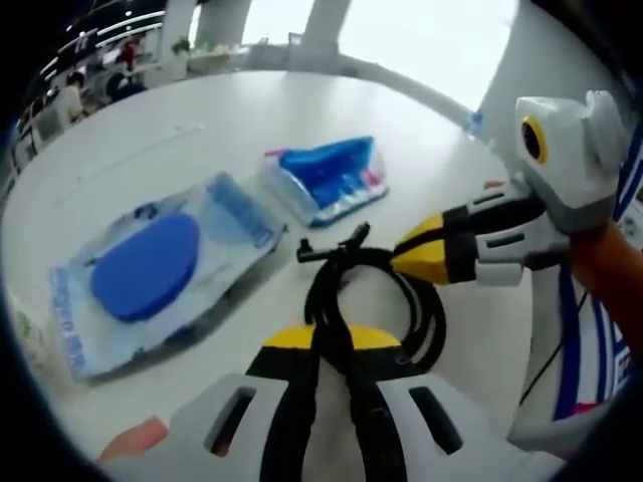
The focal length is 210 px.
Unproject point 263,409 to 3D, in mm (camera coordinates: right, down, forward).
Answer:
(-20, 52, 46)

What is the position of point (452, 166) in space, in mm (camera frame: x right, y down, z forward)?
(294, -166, 433)

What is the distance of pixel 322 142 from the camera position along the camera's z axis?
1.012 feet

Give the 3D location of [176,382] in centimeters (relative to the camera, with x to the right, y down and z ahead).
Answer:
(-9.3, 8.8, 7.9)

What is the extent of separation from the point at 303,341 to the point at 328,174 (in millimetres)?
175

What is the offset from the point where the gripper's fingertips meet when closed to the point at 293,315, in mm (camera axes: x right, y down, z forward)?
(-22, 3, 9)

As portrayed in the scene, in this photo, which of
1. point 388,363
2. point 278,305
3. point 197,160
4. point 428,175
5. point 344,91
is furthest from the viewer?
point 344,91

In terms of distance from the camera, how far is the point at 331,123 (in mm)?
381

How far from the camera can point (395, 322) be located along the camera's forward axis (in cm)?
14.7

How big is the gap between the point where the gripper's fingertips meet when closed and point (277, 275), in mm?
49

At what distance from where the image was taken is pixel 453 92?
4.635 ft

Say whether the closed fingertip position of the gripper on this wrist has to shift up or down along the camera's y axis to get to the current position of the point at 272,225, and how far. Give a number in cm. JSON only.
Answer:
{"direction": "up", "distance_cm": 5.7}

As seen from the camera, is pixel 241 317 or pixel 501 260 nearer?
pixel 501 260

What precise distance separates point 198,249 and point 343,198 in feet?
0.48

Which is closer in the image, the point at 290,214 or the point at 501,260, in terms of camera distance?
the point at 501,260

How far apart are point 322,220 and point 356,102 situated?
1.861 feet

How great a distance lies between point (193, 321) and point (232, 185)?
0.371 feet

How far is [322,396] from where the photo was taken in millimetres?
102

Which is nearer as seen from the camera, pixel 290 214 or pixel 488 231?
pixel 488 231

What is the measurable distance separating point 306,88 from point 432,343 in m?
0.74

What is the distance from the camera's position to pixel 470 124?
3.498 feet

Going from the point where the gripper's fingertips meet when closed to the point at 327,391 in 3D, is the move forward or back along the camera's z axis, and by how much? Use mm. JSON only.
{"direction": "back", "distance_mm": 19}

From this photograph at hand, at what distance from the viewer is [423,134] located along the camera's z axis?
1.799ft

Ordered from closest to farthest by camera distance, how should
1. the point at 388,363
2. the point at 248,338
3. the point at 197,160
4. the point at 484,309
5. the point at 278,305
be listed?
the point at 388,363, the point at 248,338, the point at 278,305, the point at 484,309, the point at 197,160

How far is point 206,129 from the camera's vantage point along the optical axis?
0.875 ft

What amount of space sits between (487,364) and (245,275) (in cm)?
23.0

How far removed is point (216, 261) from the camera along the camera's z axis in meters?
0.13
